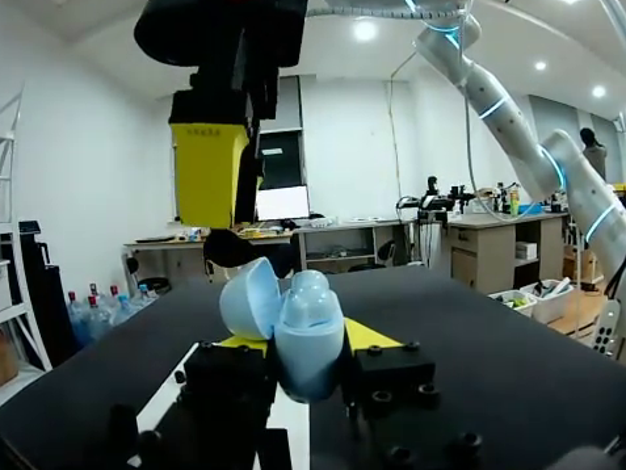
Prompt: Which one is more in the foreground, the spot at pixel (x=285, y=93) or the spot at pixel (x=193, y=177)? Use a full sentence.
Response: Between the spot at pixel (x=193, y=177) and the spot at pixel (x=285, y=93), the nearer to the camera turns out to be the spot at pixel (x=193, y=177).

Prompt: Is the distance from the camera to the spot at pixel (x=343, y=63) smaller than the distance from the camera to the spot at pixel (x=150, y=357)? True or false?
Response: false

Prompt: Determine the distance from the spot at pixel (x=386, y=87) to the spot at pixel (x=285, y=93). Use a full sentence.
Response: The segment joining the spot at pixel (x=386, y=87) and the spot at pixel (x=285, y=93) has a length of 121 centimetres.

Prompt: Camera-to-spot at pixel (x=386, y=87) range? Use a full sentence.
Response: The distance from the camera to the spot at pixel (x=386, y=87) is 288 centimetres.

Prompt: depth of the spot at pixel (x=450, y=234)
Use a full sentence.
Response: The range from the camera to the spot at pixel (x=450, y=234) is 185 centimetres.

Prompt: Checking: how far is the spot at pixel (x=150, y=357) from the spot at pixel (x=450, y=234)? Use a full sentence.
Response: The real-world distance between the spot at pixel (x=150, y=357) and the spot at pixel (x=450, y=234) is approximately 198 centimetres.

